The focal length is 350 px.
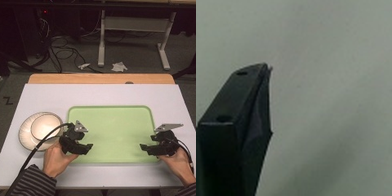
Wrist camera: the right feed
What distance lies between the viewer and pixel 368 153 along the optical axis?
0.197 metres

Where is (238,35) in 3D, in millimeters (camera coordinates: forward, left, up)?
(212, 34, 38)

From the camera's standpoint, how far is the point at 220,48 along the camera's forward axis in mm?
209

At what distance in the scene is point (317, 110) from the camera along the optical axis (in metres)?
0.202

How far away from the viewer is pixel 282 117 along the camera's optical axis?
0.200 metres

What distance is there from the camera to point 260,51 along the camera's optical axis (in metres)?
0.210

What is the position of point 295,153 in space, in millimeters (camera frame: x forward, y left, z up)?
(195, -1, -31)

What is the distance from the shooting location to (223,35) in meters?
0.211

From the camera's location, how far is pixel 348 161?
0.641 ft

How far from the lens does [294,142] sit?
197 mm

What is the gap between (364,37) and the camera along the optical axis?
21.5cm
